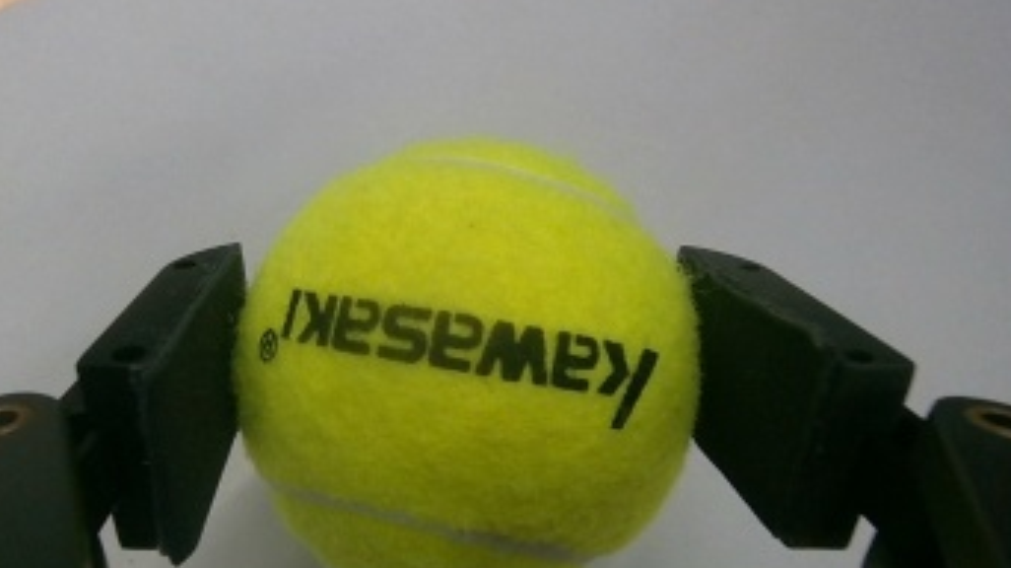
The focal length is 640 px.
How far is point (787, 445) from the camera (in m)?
0.083
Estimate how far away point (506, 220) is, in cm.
8.4
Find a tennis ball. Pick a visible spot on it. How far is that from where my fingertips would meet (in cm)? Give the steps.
Where the fingertips would meet: pixel (444, 318), depth ≈ 10.8 cm
Tennis ball: pixel (465, 353), depth ≈ 8.1 cm
Ahead = object depth − fingertip depth = 8.1 − 10.8 = -2.7 cm
Right of the fingertips ≈ 0.1 cm
Down from the fingertips ≈ 0.6 cm
Distance = √(ahead² + right² + down²) = √((-2.7)² + 0.1² + 0.6²) = 2.8 cm
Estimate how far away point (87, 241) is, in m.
0.156
